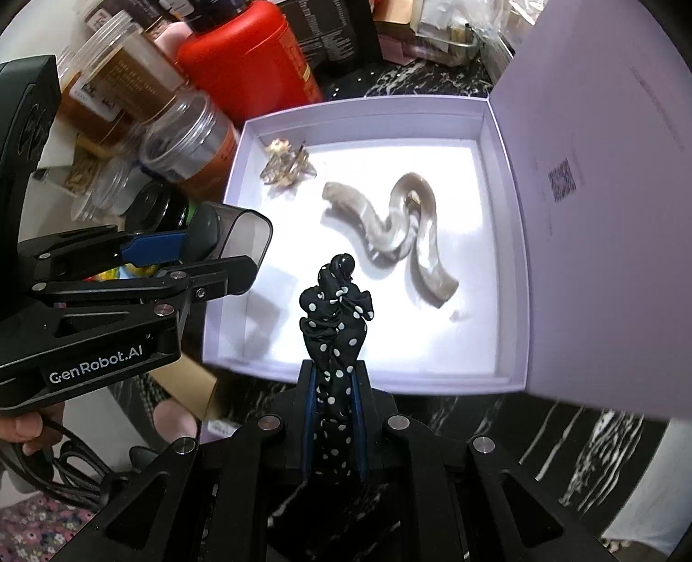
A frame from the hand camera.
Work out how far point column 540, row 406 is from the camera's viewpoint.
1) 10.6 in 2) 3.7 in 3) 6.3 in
3) 6.3 in
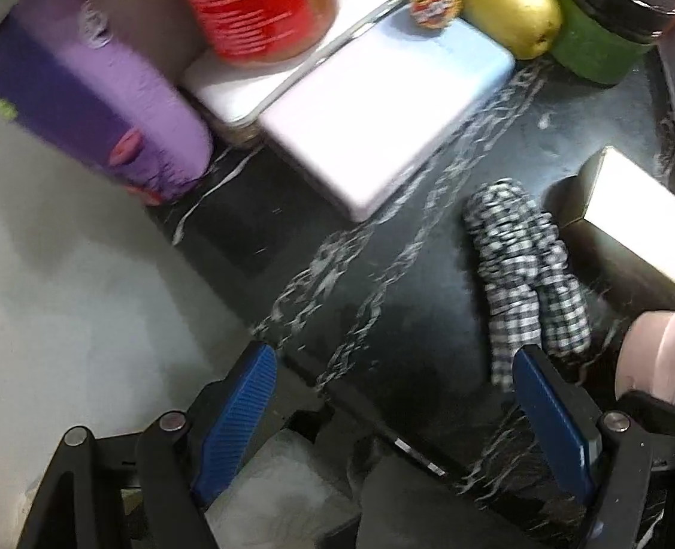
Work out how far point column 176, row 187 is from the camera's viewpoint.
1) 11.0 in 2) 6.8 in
2) 6.8 in
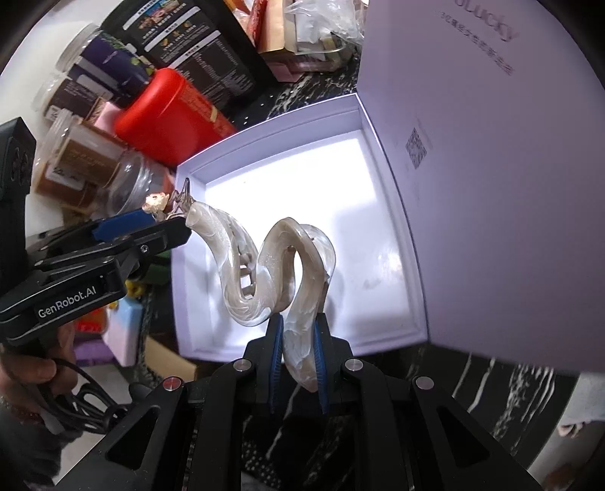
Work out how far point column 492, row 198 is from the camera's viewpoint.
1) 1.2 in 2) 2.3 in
2) 2.3 in
